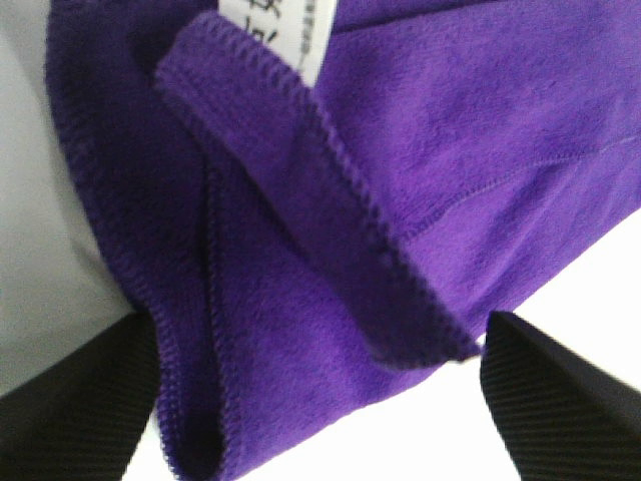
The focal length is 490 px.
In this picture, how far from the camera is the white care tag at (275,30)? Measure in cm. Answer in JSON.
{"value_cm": 11.2}

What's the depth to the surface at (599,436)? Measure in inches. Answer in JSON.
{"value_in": 3.0}

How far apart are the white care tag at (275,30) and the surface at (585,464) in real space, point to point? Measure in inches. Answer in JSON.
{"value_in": 4.0}

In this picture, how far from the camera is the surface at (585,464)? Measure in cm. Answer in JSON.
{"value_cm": 8.0}

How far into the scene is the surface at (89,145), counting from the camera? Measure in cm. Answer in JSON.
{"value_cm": 10.0}

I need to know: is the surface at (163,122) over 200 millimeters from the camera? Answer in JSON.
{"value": false}

